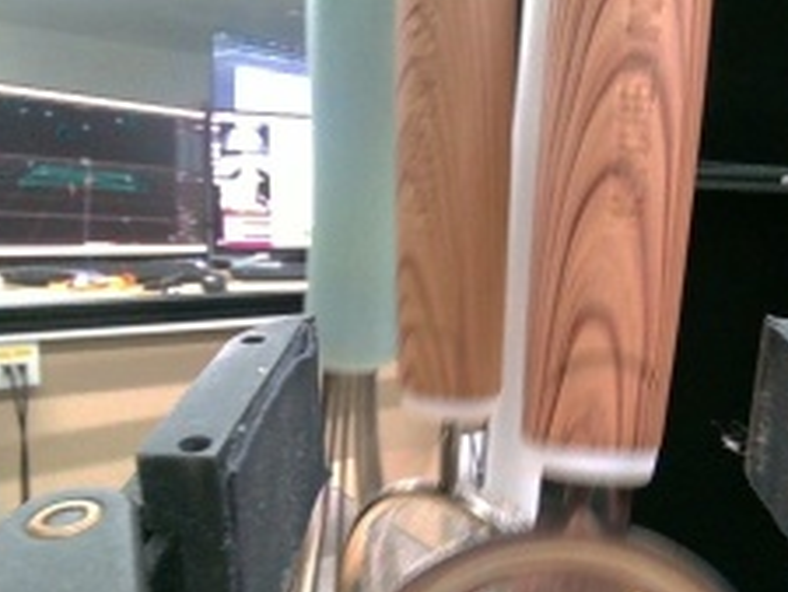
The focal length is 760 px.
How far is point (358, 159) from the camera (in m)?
0.150
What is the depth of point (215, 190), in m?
1.858
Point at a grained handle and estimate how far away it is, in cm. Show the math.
Pixel: (471, 113)
Edges: (397, 180), (506, 180)
Span in the image = 506 - 397 = 109 px
True span ~ 1.8 cm
Distance = focal length * true span / span in the image = 760 * 1.8 / 109 = 12.6 cm
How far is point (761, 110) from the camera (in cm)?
123.2
